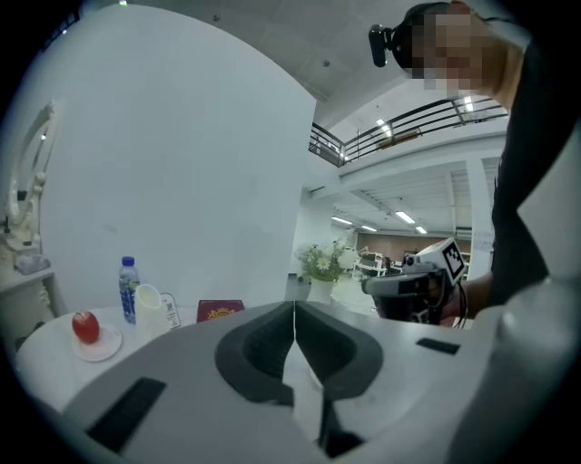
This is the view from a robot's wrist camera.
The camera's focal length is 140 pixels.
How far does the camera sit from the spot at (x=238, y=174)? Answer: About 52.1 centimetres.
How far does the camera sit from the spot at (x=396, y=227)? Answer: About 459.5 centimetres.
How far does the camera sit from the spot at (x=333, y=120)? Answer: About 305.0 centimetres.
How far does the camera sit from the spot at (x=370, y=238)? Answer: About 483.9 centimetres.
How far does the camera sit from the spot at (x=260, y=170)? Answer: About 56.6 centimetres.
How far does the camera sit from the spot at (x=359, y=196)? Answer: About 317.8 centimetres.
